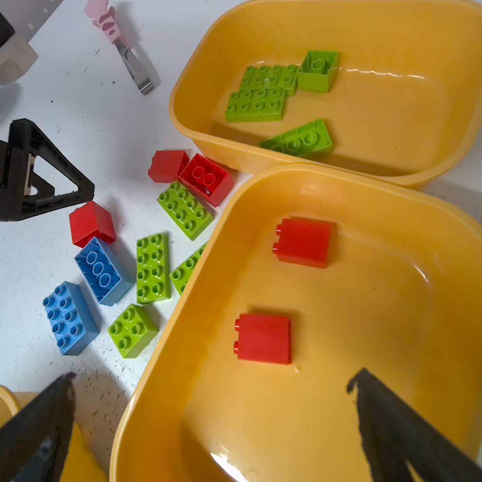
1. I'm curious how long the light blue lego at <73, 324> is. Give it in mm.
66mm, roughly.
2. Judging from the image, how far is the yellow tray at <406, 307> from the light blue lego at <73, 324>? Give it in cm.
Close to 28.8cm.
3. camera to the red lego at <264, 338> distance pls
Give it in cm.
It's roughly 21.5cm from the lens.
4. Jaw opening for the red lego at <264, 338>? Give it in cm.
Around 3.9cm across.
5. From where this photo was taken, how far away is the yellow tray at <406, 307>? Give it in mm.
I'd say 205mm.
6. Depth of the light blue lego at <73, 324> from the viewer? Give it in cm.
Close to 27.7cm.
